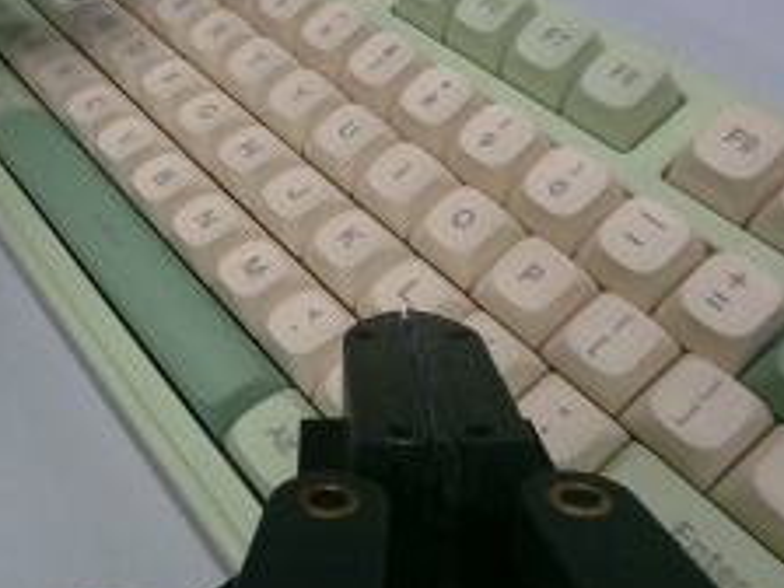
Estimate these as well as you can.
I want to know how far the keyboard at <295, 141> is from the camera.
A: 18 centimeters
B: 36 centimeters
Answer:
A
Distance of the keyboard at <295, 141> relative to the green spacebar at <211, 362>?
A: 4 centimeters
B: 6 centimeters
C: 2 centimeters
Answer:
B
